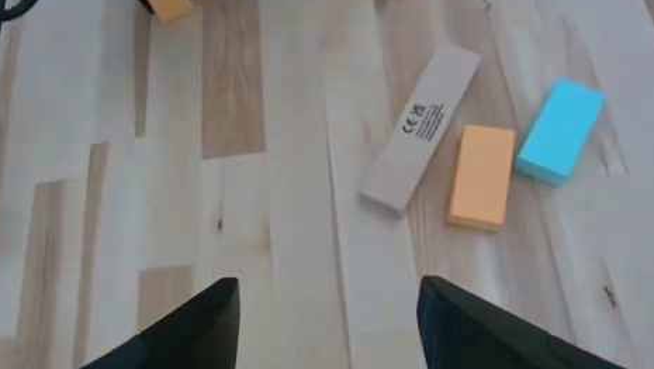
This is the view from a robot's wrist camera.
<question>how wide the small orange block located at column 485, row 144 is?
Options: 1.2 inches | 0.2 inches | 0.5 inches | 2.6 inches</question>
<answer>1.2 inches</answer>
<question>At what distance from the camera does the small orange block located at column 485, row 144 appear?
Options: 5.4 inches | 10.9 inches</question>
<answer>10.9 inches</answer>
